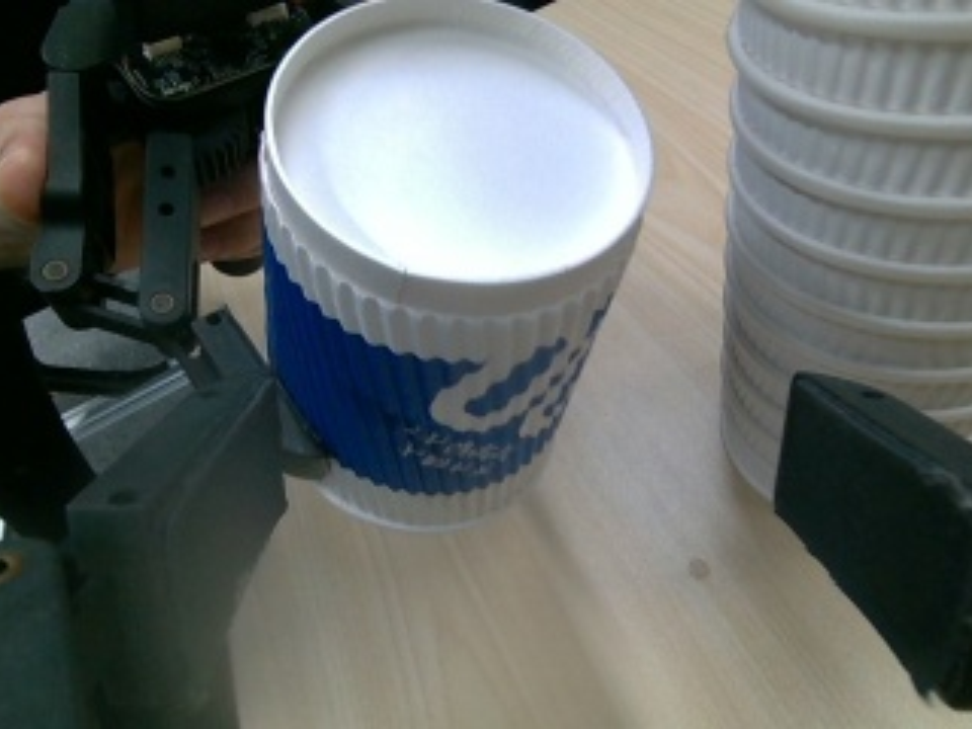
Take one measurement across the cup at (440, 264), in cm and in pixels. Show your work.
Real size ≈ 5.6 cm
Edges: (268, 264), (627, 264)
Size in pixels = 627 - 268 = 359 px
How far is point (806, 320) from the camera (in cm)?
14.4
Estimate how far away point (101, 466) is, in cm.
118.0
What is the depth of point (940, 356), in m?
0.134
